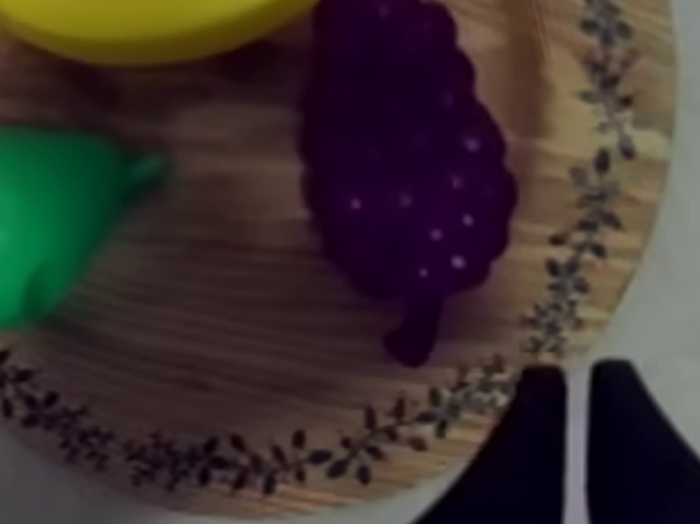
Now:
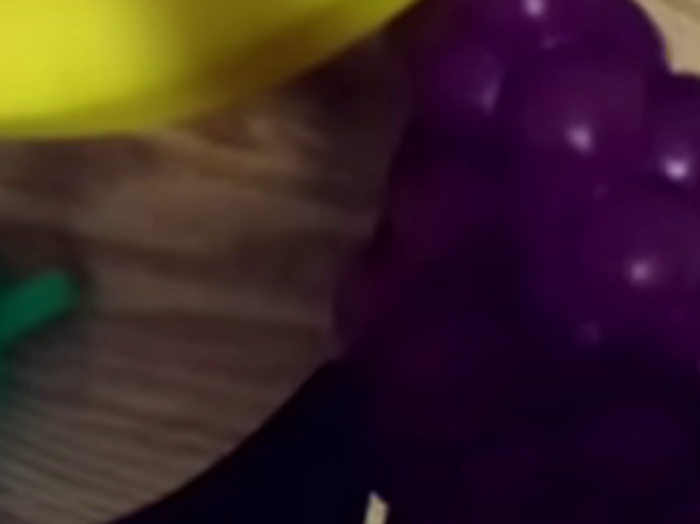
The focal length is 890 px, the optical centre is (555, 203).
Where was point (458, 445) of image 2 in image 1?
[349, 128]
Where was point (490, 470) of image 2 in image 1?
[361, 134]
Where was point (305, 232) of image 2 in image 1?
[279, 122]
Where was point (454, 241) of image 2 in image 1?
[342, 53]
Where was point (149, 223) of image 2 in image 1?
[204, 127]
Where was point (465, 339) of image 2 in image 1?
[348, 85]
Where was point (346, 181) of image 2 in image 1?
[298, 95]
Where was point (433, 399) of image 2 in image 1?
[338, 110]
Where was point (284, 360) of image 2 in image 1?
[270, 194]
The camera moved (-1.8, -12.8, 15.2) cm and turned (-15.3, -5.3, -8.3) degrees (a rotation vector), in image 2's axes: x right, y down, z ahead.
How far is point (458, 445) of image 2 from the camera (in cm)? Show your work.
Same point in image 1: (349, 128)
Lens distortion: too large to triangulate
Estimated depth ≈ 10.1 cm
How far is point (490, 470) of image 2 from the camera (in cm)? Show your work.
Same point in image 1: (361, 134)
Lens distortion: too large to triangulate
Estimated depth ≈ 10.0 cm
